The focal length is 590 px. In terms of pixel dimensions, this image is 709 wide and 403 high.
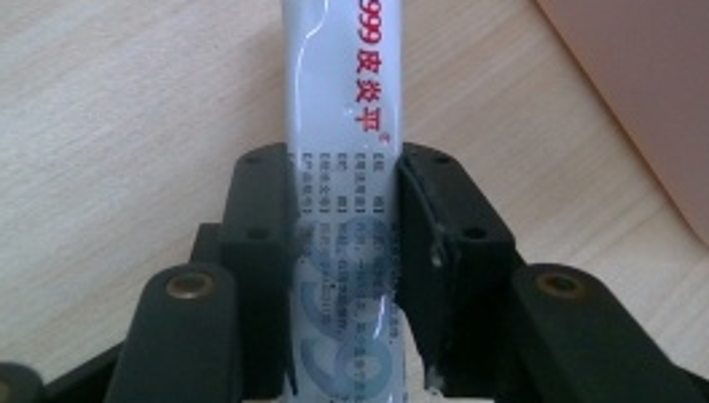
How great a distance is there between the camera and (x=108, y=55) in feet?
0.402

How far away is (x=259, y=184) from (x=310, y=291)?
20 mm

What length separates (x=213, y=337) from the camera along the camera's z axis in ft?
0.205

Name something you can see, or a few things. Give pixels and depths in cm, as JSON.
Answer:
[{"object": "white tube", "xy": [342, 103], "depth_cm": 9.6}]

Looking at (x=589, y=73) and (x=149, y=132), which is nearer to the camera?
(x=149, y=132)

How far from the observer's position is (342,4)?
0.094m

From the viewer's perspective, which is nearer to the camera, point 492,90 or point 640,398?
point 640,398

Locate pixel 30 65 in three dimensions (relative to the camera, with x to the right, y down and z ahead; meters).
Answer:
(-0.070, -0.029, 0.117)

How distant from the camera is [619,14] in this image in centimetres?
13.8

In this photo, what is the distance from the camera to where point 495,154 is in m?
0.154

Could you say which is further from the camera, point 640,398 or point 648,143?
point 648,143

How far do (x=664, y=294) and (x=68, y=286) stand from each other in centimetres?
15.3

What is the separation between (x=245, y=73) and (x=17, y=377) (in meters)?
0.089

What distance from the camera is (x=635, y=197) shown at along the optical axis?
0.553ft

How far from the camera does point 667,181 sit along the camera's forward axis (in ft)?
0.536

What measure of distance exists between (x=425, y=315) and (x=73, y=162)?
0.266ft

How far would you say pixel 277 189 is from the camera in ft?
0.288

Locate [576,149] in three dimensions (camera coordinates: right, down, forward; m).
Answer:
(0.059, -0.014, 0.163)
